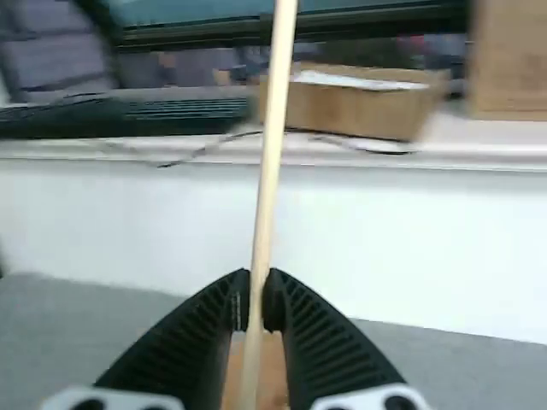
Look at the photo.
Find the distance between the white wall located at <410, 231> and the camera. Answer: approximately 458mm
Find the distance between the spot at pixel <399, 136> and the camera. Answer: approximately 377mm
Find the distance between the spot at pixel <365, 275> and the camera. Answer: approximately 504mm
Find the distance between the spot at pixel <306, 237> and the camera. Answer: approximately 502mm
Find the distance between the spot at pixel <197, 255> and the camera. Answer: approximately 571mm
Find the distance between the spot at pixel <144, 213> and the camera. Answer: approximately 559mm
From this vantage point, how far off is the spot at pixel <108, 303>? Answer: approximately 612mm
